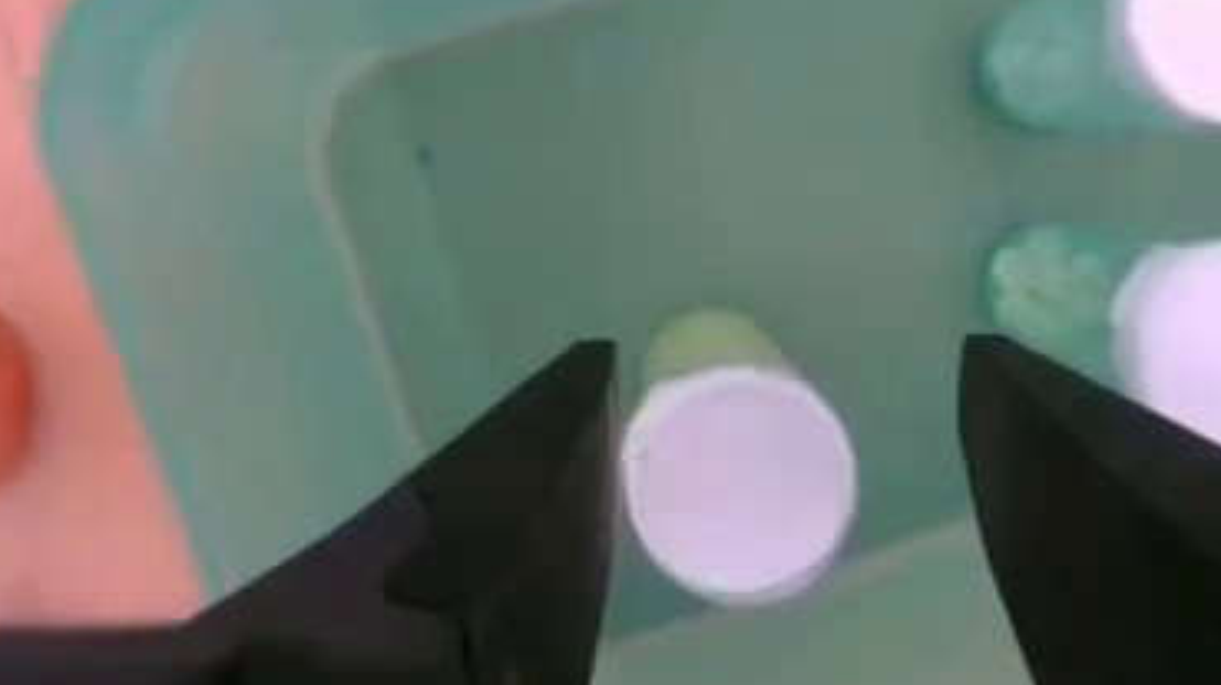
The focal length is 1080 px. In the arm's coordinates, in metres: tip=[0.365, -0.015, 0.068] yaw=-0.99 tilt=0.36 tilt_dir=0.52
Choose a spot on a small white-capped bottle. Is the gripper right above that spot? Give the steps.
Small white-capped bottle: pixel (742, 481)
Spot straight below the gripper: (800, 394)
Offset right in the image ≈ -0.005 m
Offset up in the image ≈ -0.008 m
Image right, in the arm's axes = (cos(yaw), sin(yaw)) = (cos(-0.99), sin(-0.99)) = (0.549, -0.836)
Image up, in the arm's axes = (-sin(yaw), cos(yaw)) = (0.836, 0.549)
Move = offset right × image right + offset up × image up = -0.005 × (0.549, -0.836) + (-0.008) × (0.836, 0.549) = (-0.009, 0.000) m
Goal = tip + move = (0.365, -0.015) + (-0.009, 0.000) = (0.356, -0.015) m
Length of the move = √((-0.009)² + 0.000²) = 0.009 m
Lined up (within 0.02 m)? 0.009 < 0.02, so yes
